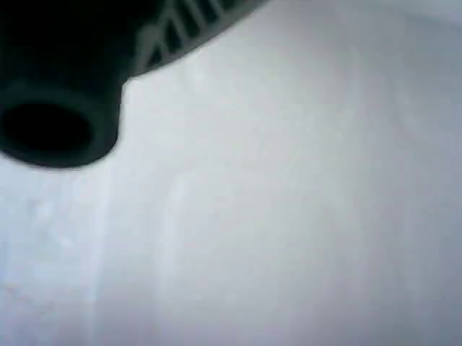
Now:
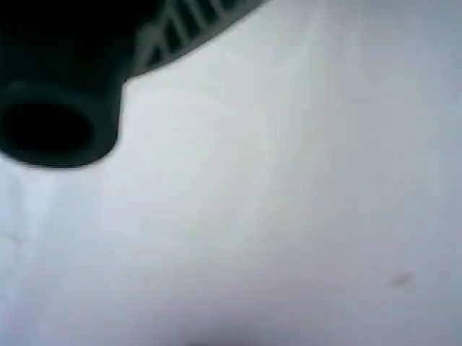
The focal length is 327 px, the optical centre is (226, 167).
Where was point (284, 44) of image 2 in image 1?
out of view
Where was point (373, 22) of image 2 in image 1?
out of view
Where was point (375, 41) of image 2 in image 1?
out of view
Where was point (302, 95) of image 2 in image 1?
out of view
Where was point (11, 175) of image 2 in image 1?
out of view
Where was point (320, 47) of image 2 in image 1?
out of view
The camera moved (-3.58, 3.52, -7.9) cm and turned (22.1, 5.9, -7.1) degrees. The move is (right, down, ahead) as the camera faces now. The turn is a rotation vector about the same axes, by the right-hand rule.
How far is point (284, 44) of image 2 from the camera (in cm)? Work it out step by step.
In image 1: out of view, so can't triangulate
Depth by eye ≈ 26.7 cm
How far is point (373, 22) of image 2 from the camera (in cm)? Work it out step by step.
In image 1: out of view, so can't triangulate
Depth by eye ≈ 26.7 cm
